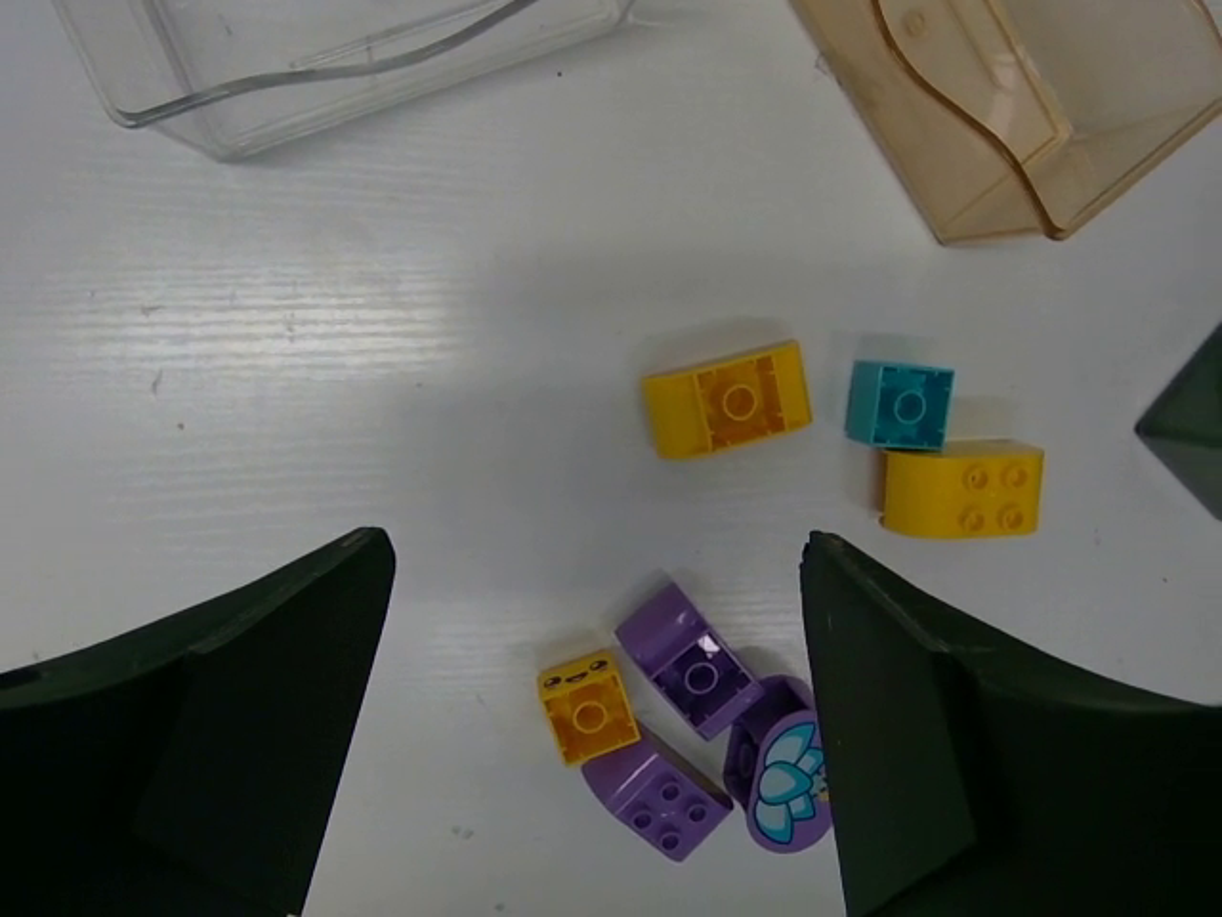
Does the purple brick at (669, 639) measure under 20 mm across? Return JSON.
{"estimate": false}
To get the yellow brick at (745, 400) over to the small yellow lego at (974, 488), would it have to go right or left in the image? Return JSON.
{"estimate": "right"}
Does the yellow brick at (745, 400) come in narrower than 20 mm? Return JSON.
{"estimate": false}
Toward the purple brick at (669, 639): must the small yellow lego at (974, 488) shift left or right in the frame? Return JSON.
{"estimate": "left"}
